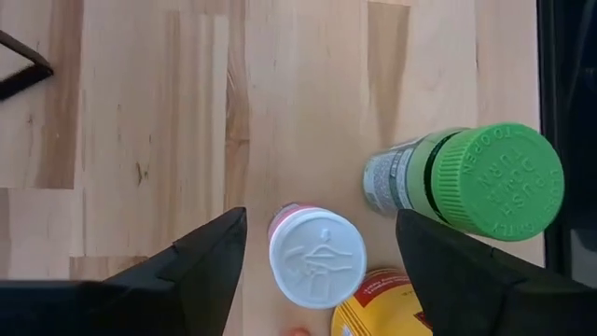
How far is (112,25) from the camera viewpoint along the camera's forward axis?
0.19 m

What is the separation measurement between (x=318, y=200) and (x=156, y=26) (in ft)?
0.53

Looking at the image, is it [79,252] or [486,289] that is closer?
[486,289]

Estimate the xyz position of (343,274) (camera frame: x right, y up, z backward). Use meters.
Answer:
(0.017, -0.042, -0.122)

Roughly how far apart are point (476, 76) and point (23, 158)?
318 mm

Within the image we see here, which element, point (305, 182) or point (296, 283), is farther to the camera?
point (305, 182)

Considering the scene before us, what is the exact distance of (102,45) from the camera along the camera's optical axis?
193 mm

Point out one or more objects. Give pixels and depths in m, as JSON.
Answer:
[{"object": "white-capped pink bottle", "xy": [315, 256], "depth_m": 0.122}, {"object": "green-capped bottle", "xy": [466, 182], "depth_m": 0.109}, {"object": "yellow-lidded jar", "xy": [381, 307], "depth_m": 0.162}]

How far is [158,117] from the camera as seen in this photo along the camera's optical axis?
0.20 metres

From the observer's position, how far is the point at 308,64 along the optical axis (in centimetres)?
21.2

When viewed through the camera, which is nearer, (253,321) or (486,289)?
(486,289)

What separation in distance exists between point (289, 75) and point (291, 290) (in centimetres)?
14.6

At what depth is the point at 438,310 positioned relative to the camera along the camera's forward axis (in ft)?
0.27

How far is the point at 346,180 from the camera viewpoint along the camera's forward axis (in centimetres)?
21.5

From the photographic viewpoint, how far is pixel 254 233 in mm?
206

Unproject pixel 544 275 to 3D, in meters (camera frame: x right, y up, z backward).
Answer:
(0.050, -0.022, -0.061)

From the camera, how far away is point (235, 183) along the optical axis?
0.20 metres

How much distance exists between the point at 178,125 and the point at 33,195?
96 mm
